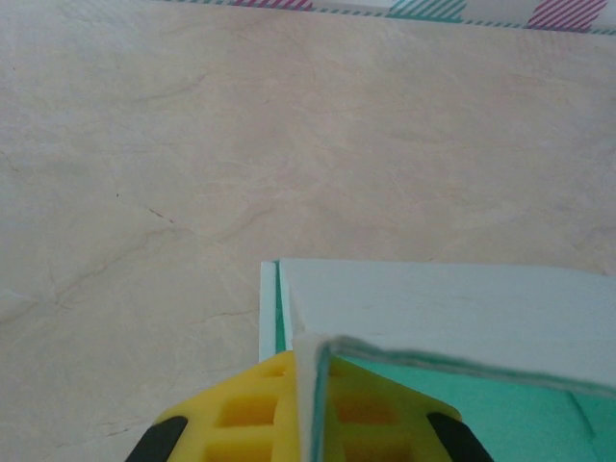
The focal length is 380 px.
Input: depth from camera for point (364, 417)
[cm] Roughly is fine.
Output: 7 cm
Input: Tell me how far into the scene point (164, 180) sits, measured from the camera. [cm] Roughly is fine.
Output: 24 cm
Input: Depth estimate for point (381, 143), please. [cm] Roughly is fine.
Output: 28 cm
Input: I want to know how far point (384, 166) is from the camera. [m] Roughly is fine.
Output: 0.27 m
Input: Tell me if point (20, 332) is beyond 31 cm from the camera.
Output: nope
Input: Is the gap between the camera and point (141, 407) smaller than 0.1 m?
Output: nope
